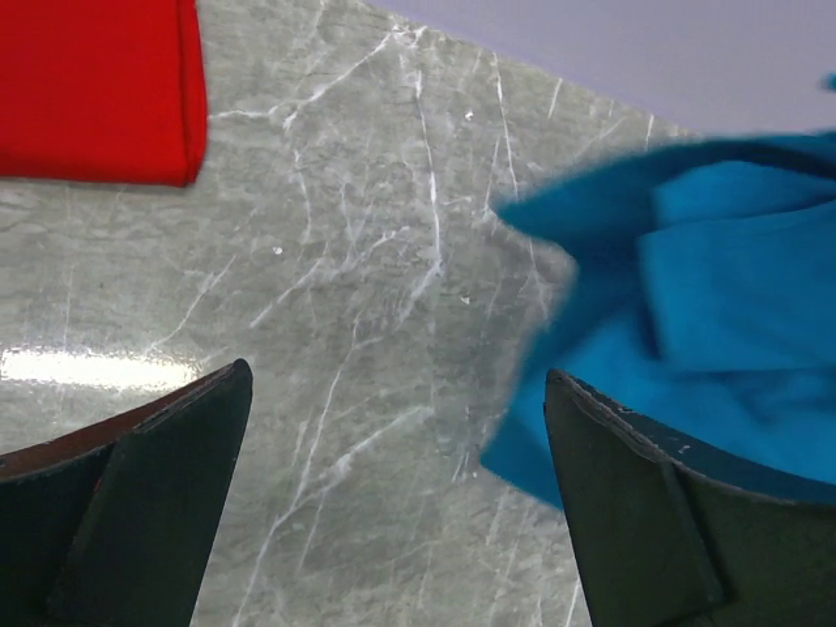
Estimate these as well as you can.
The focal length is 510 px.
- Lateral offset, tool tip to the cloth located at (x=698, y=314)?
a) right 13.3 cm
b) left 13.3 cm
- a)
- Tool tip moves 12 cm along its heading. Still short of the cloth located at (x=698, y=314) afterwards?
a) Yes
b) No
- b)
